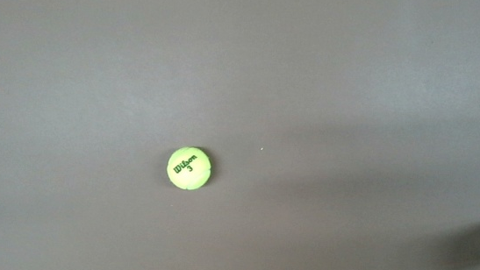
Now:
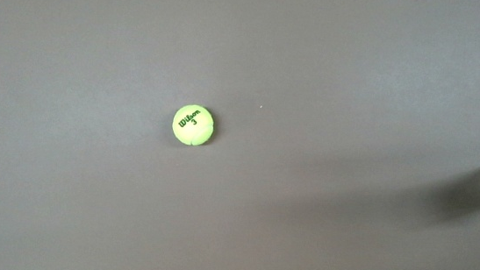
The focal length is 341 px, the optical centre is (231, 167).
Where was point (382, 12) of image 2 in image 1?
[394, 54]
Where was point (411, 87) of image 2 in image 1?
[421, 133]
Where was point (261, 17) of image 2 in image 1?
[265, 55]
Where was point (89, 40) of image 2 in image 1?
[81, 72]
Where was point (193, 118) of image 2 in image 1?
[189, 165]
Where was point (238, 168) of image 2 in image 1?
[235, 211]
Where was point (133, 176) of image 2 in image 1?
[126, 215]
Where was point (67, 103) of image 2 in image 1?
[57, 138]
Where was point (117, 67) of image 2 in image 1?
[110, 102]
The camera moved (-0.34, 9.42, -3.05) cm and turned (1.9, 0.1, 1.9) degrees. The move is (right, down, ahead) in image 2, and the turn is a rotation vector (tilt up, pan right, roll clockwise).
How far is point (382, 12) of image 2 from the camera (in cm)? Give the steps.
In image 1: (394, 54)
Lens distortion: small
Without the rotation = (394, 54) rotated by (-1.9, -0.1, -1.9) degrees = (388, 61)
Parallax in y = 61 - 12 = 49 px
Pixels from centre = 61 - 167 = -106 px
Depth = (focal length × move down - pixels from centre × move ahead) / parallax = (341 × 9.42 - (-106) × (-3.05)) / 49 = (3212.22 - 323.3) / 49 = 2888.92 / 49 = 59.0 cm
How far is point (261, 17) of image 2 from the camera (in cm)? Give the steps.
In image 1: (265, 55)
Lens distortion: small
Without the rotation = (265, 55) rotated by (-1.9, -0.1, -1.9) degrees = (261, 66)
Parallax in y = 66 - 17 = 49 px
Pixels from centre = 66 - 167 = -101 px
Depth = (focal length × move down - pixels from centre × move ahead) / parallax = (341 × 9.42 - (-101) × (-3.05)) / 49 = (3212.22 - 308.05) / 49 = 2904.17 / 49 = 59.3 cm
